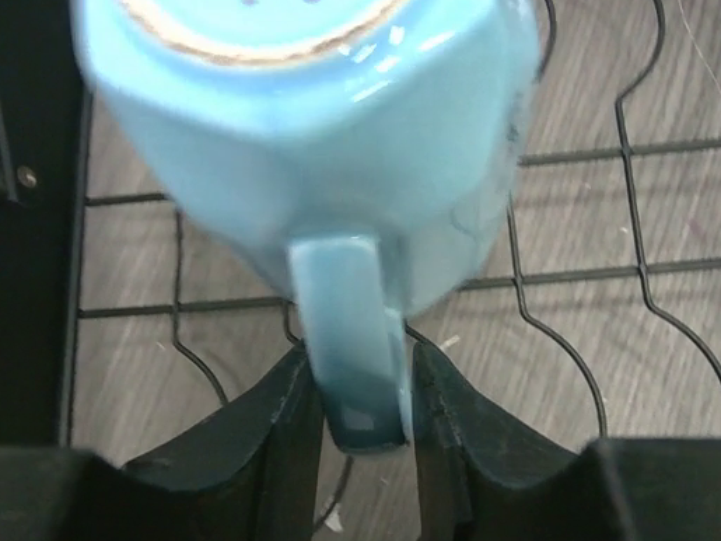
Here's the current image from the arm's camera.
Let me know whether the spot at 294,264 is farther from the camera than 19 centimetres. No
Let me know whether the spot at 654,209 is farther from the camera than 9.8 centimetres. Yes
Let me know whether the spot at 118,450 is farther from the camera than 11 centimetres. Yes
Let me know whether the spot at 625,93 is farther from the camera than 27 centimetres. No
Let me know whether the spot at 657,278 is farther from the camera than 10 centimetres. Yes
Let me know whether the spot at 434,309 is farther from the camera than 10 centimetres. Yes
